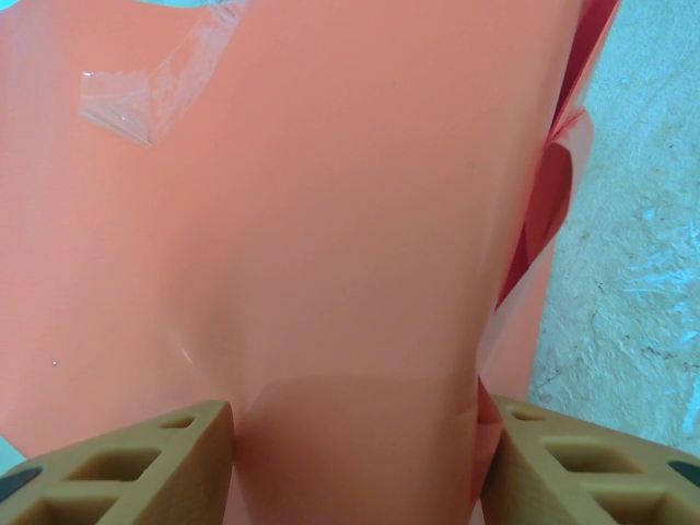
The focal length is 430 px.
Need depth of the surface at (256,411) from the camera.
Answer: 87 mm
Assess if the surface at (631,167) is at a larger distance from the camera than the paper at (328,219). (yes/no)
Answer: yes
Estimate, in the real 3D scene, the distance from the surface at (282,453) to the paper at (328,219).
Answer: 47 mm
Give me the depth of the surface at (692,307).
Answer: 112 mm
